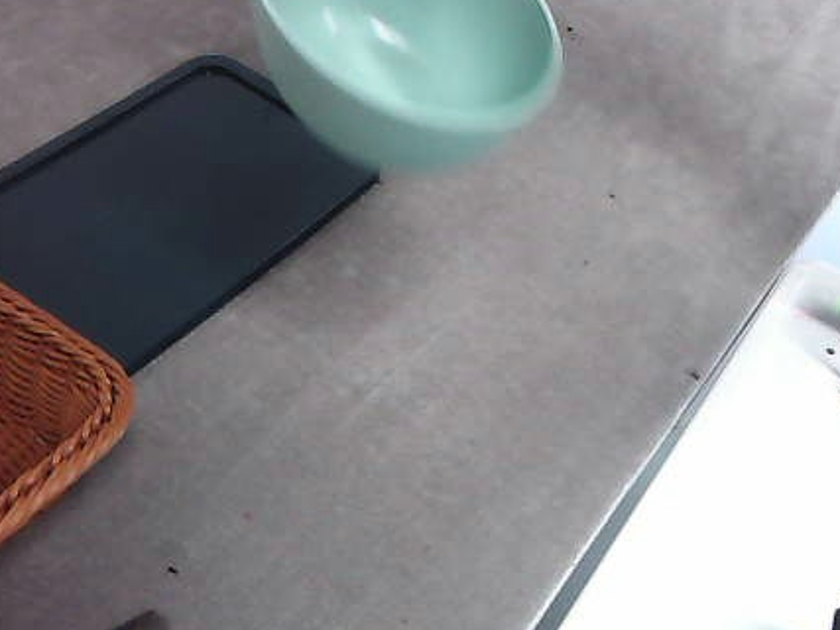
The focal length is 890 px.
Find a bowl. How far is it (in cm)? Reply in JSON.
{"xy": [404, 69], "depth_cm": 49.9}
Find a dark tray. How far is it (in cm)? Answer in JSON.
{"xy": [146, 217], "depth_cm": 54.2}
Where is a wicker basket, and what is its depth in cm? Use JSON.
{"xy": [42, 396], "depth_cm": 42.9}
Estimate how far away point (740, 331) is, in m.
0.580
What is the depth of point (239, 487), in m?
0.454
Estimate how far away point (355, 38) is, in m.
0.489
